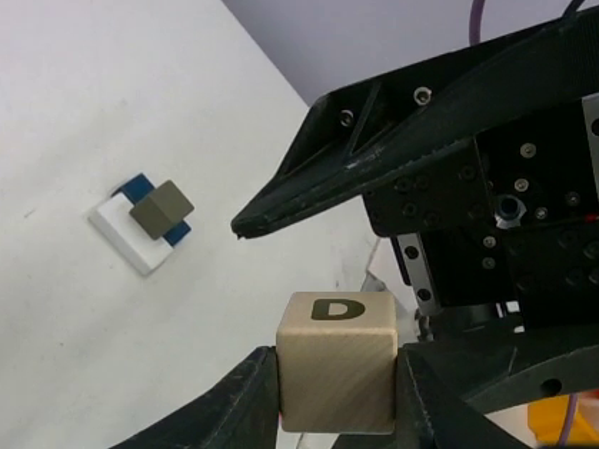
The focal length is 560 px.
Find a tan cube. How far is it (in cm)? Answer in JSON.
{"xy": [335, 335], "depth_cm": 14.6}
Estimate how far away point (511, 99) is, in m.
0.161
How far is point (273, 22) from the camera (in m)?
0.688
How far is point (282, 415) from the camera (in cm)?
15.2
